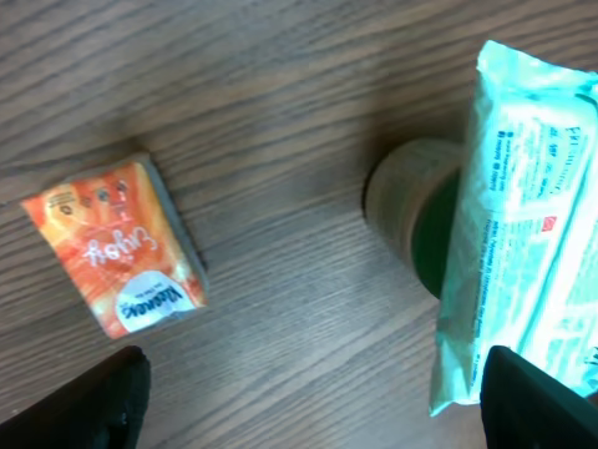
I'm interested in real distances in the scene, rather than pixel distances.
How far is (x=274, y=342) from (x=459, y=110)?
16.8 centimetres

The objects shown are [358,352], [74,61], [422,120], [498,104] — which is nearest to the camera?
[498,104]

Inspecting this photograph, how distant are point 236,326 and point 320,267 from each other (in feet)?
0.195

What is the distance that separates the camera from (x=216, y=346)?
23.6 centimetres

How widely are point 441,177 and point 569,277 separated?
5.7 centimetres

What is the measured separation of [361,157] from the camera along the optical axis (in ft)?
0.700

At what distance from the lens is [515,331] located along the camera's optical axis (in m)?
0.134

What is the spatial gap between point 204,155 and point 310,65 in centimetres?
6.6

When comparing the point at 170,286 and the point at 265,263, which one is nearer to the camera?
the point at 170,286

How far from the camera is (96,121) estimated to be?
0.600ft

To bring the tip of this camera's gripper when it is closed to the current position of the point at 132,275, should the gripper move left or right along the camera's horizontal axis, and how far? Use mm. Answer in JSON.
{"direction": "left", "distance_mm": 76}

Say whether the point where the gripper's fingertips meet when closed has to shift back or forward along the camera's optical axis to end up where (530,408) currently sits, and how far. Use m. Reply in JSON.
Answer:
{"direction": "back", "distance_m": 0.026}

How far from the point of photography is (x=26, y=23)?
166mm

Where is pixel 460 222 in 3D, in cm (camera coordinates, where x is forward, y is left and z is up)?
(12.9, -5.2, 0.1)

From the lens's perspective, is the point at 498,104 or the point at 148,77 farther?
the point at 148,77

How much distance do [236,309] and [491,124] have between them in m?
0.167

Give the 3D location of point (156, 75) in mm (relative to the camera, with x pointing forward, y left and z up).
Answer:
(181, 63, 66)

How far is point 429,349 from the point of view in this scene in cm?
27.0

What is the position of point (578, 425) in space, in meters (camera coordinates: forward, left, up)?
(0.060, -0.043, -0.031)

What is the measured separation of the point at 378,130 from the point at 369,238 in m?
0.061

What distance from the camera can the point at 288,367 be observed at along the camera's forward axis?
9.92 inches

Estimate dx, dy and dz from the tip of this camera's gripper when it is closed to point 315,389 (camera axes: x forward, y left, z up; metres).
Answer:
(0.167, -0.009, -0.073)

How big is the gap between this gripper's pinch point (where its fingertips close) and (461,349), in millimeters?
71

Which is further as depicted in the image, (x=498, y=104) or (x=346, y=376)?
(x=346, y=376)

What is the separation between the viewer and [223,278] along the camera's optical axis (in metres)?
0.222

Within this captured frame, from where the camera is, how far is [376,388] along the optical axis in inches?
10.74

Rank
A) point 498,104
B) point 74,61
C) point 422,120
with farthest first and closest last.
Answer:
point 422,120
point 74,61
point 498,104
